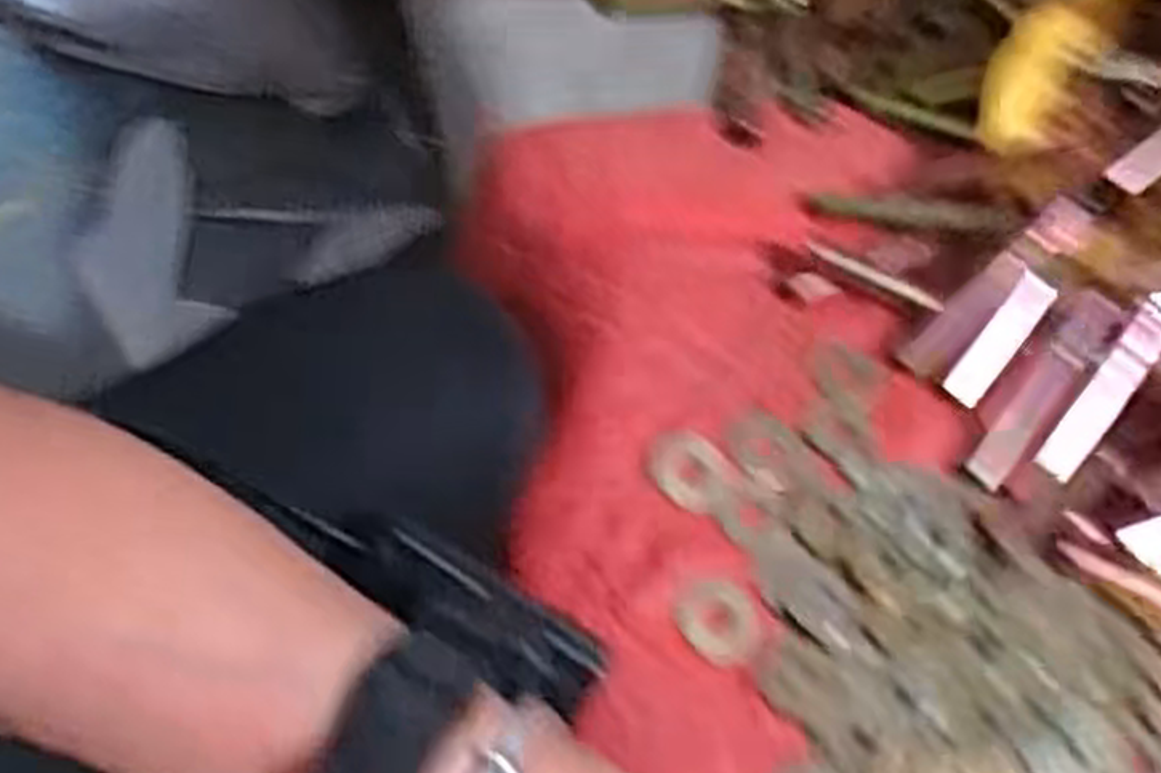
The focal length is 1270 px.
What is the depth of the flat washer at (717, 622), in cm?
40.2
